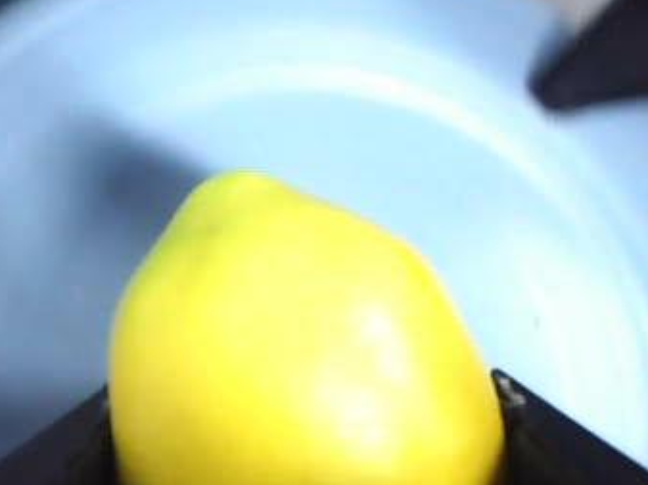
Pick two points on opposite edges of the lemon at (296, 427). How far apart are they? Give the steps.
Physical size ≈ 4.9 cm
Edge pixels: (112, 427), (503, 427)
Size in the image = 503 - 112 = 391 px
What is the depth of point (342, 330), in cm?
10.0
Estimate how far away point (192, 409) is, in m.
0.10
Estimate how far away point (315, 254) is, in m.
0.11
